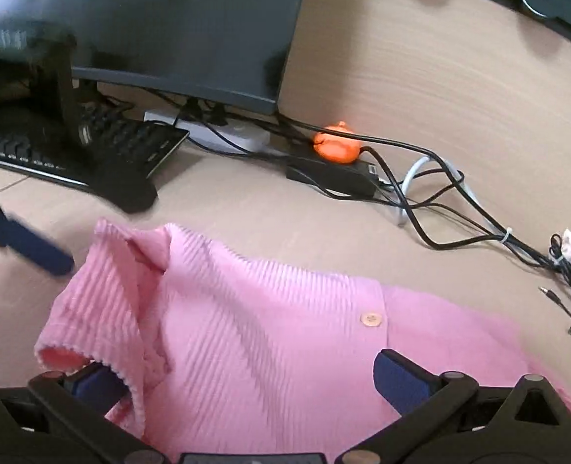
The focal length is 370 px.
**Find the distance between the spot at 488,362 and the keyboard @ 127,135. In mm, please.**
402 mm

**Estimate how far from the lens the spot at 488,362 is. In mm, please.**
203 mm

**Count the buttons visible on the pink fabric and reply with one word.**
One

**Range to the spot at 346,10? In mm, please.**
404 mm

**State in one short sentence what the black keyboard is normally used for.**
It is used for typing on a computer.

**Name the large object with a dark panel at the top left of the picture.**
A computer monitor

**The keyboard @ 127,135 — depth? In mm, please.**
376 mm

